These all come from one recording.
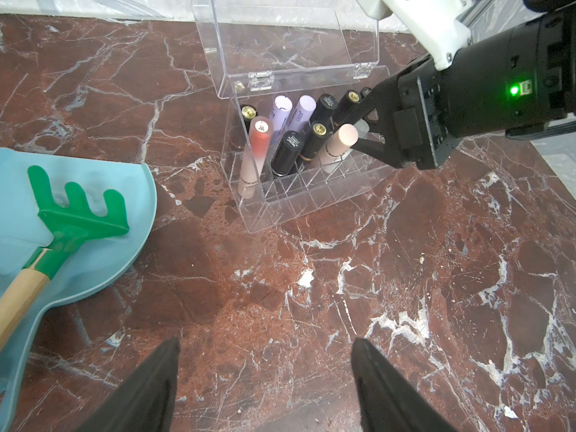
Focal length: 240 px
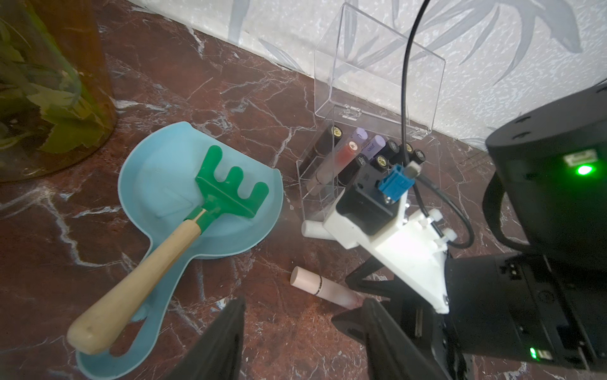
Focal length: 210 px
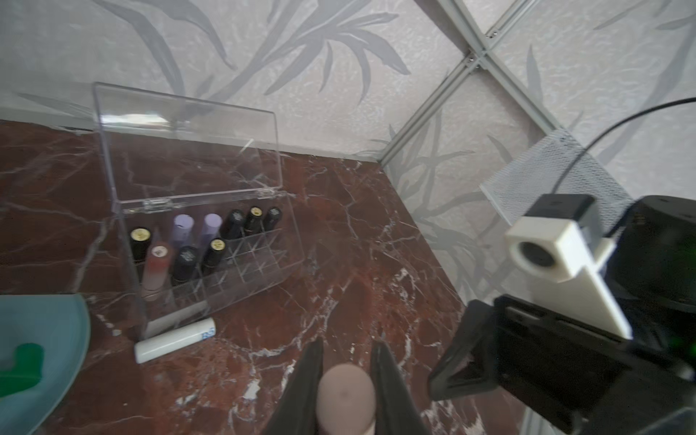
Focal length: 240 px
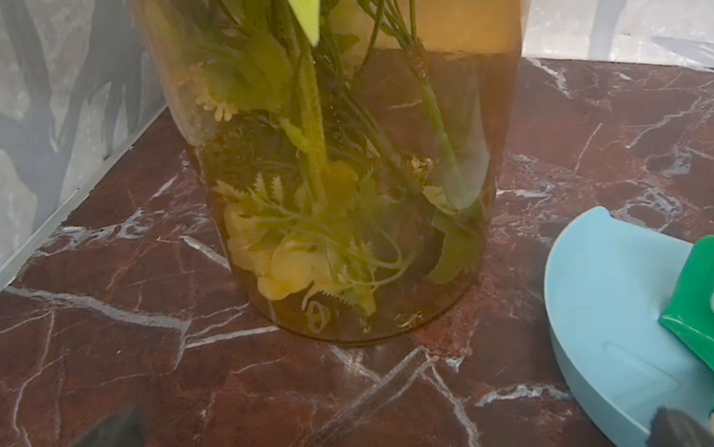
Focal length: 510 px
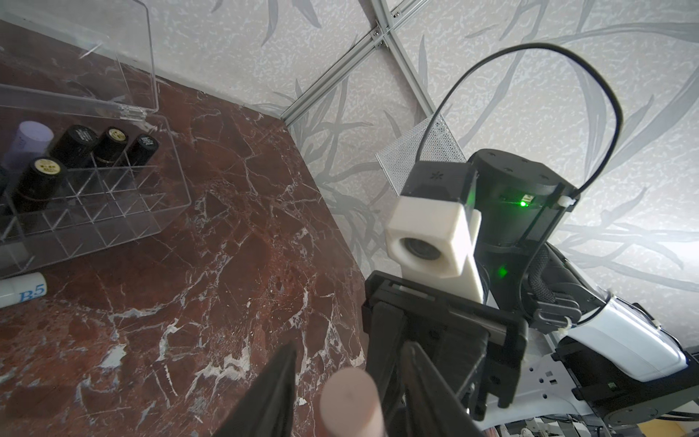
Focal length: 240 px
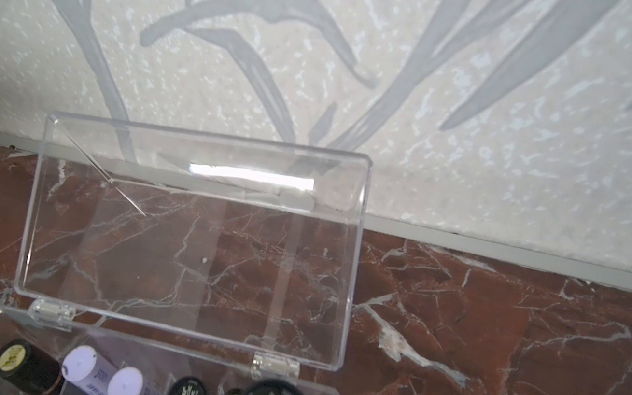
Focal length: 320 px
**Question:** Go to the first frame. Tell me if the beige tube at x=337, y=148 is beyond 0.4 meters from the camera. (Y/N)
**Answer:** N

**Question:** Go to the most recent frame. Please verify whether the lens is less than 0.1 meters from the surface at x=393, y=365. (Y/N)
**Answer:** N

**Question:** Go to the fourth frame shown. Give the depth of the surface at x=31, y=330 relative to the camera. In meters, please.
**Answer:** 0.270 meters

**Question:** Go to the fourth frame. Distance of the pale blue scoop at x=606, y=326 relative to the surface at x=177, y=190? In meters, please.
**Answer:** 0.255 meters

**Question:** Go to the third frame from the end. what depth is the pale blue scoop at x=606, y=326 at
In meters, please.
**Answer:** 0.241 meters

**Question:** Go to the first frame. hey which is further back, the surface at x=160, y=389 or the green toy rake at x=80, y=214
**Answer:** the green toy rake at x=80, y=214

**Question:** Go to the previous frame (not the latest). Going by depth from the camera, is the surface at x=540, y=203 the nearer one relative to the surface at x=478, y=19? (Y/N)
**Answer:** Y

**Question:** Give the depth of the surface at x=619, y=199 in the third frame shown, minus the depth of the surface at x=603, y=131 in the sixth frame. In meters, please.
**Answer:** 0.164 meters

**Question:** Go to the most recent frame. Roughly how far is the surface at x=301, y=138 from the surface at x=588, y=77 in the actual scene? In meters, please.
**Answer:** 0.215 meters

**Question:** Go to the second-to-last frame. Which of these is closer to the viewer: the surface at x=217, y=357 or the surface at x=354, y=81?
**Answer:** the surface at x=217, y=357

